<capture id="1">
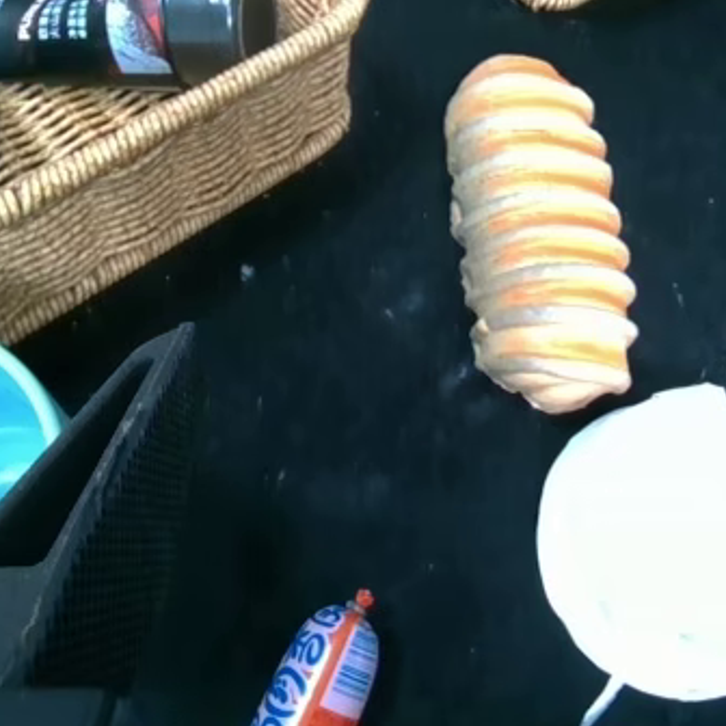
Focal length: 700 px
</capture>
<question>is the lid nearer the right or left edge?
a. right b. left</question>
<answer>b</answer>
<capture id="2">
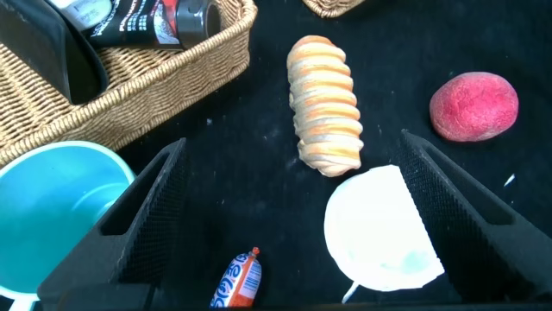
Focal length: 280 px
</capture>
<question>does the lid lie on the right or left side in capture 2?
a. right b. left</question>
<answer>a</answer>
